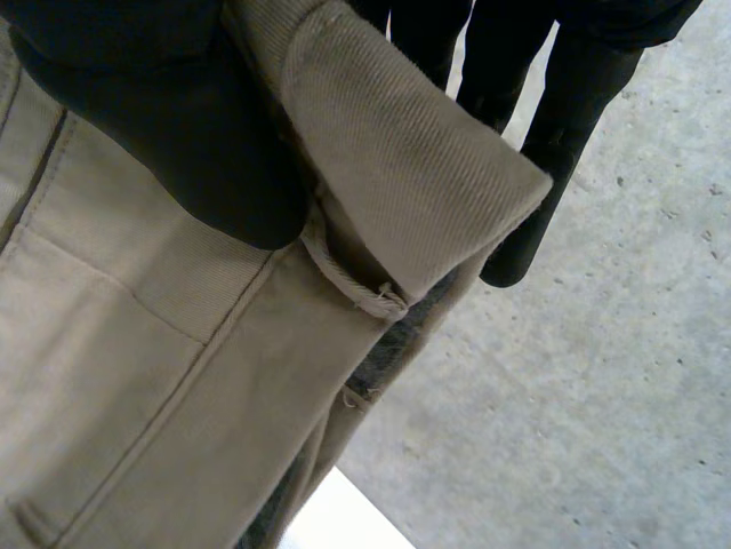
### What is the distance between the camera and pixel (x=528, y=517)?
65.2 centimeters

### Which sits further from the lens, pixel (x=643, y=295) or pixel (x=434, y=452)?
pixel (x=434, y=452)

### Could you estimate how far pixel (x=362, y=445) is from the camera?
71.9 centimeters

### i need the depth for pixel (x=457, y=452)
67.6 centimeters

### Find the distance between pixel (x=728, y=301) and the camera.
56.4 centimeters

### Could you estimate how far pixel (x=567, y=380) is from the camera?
62.6 centimeters

